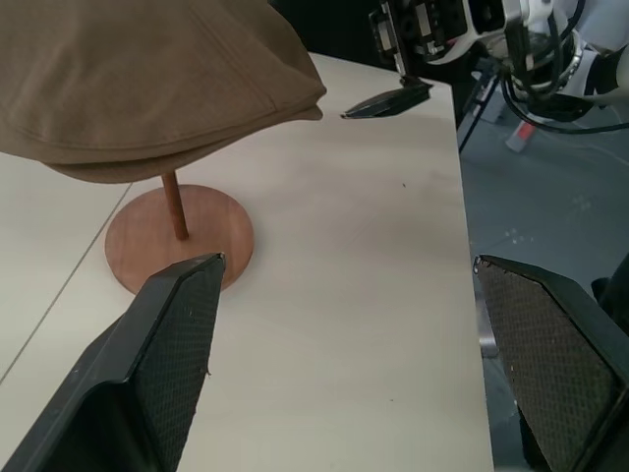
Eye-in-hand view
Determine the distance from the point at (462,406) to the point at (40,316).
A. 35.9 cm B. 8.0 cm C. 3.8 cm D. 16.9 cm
A.
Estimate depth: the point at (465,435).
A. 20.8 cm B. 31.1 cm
B.
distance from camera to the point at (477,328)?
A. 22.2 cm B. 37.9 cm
B.
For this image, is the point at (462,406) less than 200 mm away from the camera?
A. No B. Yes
A.
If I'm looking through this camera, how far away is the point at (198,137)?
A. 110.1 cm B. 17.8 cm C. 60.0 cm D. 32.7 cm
B.
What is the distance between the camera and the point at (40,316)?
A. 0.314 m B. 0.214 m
A.
